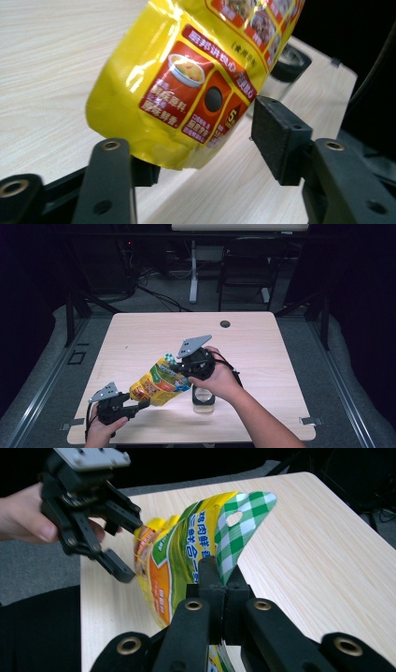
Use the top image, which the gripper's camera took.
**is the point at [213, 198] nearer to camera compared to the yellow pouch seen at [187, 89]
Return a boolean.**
false

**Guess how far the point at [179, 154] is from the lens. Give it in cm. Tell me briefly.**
It's about 8.8cm away.

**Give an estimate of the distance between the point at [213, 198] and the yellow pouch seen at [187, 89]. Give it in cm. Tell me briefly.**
Looks like 13.4cm.

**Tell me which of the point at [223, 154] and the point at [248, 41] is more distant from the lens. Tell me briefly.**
Farther: the point at [223, 154]

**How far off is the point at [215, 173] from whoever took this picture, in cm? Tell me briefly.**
It's about 20.0cm away.

